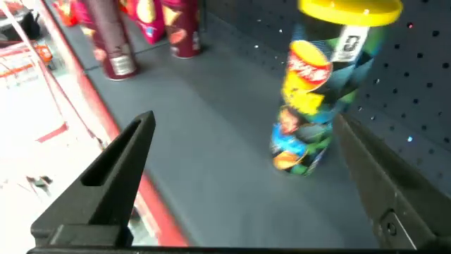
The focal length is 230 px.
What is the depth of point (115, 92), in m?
0.41
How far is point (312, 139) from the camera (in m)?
0.24
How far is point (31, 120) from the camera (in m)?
1.58
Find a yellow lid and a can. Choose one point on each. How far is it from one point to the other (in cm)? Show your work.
Yellow lid: at (351, 13), depth ≈ 14.7 cm
Can: at (188, 42), depth ≈ 46.2 cm
Offset in the image plane ≈ 18.2 cm
Depth offset = 46.2 - 14.7 = 31.5 cm
Total distance = sqrt(offset in the image plane^2 + depth offset^2) = sqrt(18.2^2 + 31.5^2) = 36.4 cm
